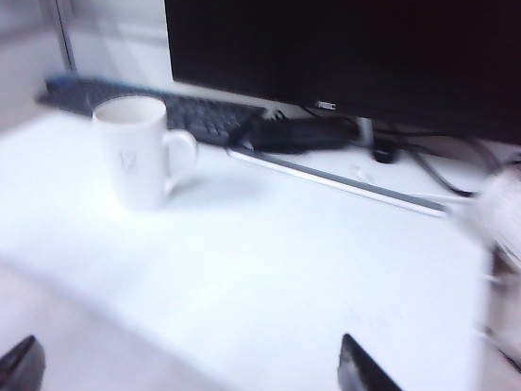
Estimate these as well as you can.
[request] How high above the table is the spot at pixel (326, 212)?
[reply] about 0 mm
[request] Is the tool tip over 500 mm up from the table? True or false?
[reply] false
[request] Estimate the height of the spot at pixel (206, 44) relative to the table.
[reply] about 153 mm
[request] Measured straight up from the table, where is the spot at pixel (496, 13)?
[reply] about 227 mm
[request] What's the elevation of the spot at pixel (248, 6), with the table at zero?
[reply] about 212 mm
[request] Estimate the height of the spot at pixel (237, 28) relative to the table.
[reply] about 182 mm
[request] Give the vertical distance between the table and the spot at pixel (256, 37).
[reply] about 173 mm
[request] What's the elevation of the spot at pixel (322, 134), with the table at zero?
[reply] about 31 mm
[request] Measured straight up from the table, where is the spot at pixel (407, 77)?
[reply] about 148 mm
